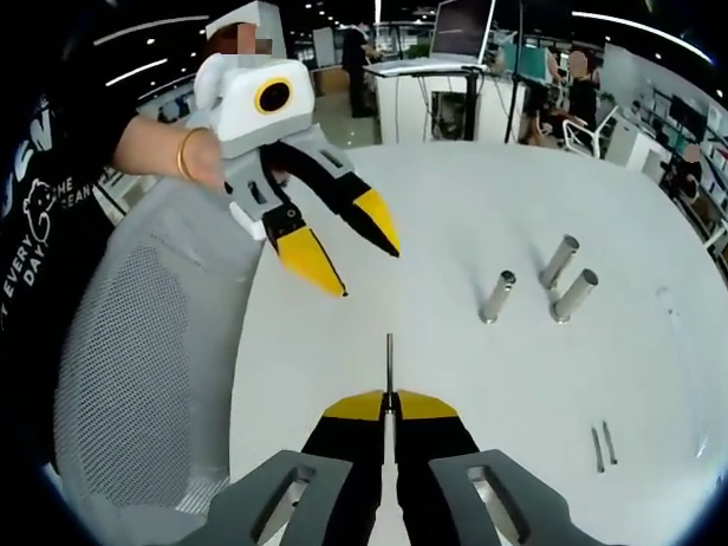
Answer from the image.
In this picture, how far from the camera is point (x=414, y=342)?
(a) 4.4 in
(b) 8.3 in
(b)
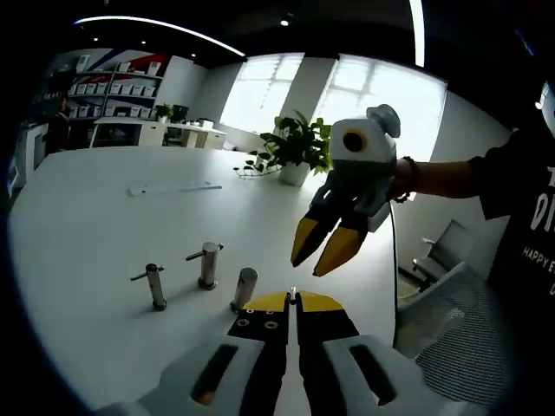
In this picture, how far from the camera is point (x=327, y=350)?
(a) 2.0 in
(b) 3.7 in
(a)
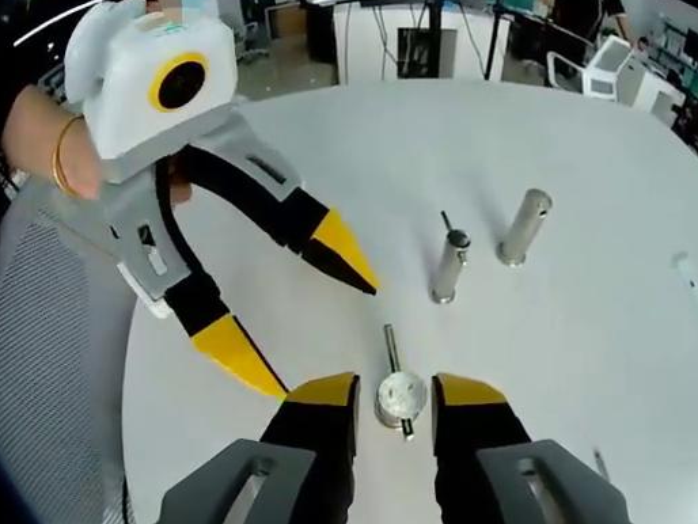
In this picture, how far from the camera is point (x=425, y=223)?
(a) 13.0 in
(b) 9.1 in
(b)
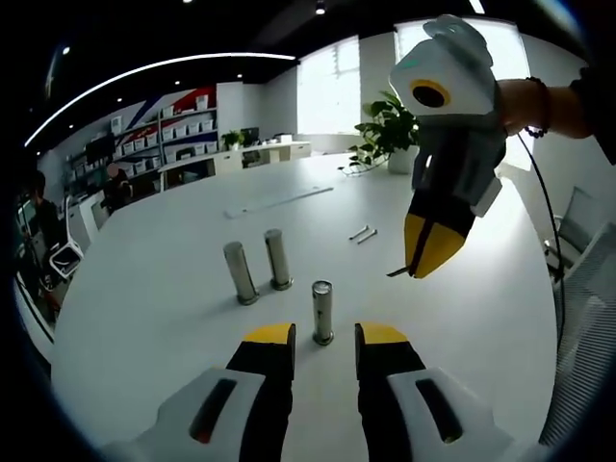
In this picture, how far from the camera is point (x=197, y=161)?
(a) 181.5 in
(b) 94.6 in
(b)
